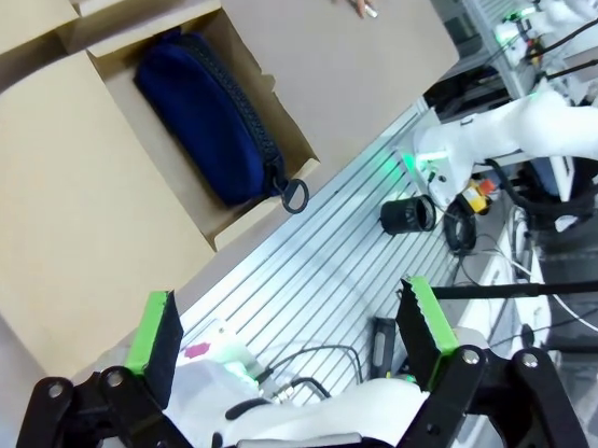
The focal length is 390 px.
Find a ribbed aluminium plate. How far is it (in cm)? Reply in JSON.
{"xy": [314, 285], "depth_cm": 73.5}
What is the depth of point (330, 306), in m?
0.75
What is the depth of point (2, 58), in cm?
36.1
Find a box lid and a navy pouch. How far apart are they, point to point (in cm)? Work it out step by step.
Box lid: pixel (67, 224), depth ≈ 31.0 cm
Navy pouch: pixel (191, 89), depth ≈ 42.5 cm
Gap across the image ≈ 16.9 cm
Depth gap = 42.5 - 31.0 = 11.5 cm
Total distance = √(gap across the image² + depth gap²) = √(16.9² + 11.5²) = 20.4 cm
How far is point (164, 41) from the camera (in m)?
0.41
